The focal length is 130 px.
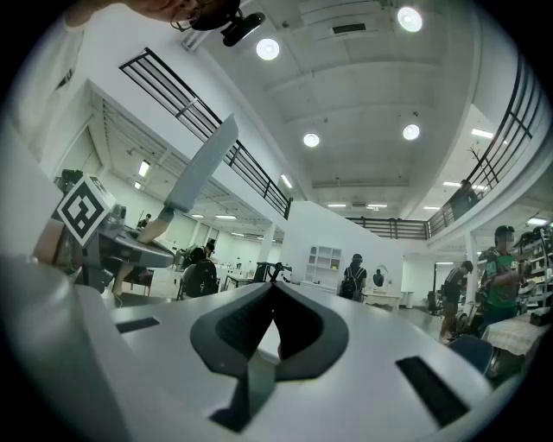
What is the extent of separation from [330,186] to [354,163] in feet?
6.67

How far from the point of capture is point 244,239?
8.09 m

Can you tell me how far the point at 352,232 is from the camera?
3.81 metres

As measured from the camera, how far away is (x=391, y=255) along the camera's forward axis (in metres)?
3.04

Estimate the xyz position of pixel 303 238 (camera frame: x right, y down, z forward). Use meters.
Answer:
(0.923, 0.682, 4.404)

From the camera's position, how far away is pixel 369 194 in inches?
264.95

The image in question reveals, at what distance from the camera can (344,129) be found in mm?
4145

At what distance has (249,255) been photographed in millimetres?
7977

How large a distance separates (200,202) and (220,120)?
298.9cm

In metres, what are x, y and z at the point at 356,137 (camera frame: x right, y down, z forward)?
(3.184, -3.267, 4.241)

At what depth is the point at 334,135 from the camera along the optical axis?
4.51 meters

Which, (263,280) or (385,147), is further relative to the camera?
(385,147)

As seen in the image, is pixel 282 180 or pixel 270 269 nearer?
pixel 270 269

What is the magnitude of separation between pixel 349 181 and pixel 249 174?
5.75 m

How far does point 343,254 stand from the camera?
367.2 cm

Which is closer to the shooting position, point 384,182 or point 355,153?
point 355,153

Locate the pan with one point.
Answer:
(203, 177)

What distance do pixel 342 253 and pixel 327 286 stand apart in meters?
1.09
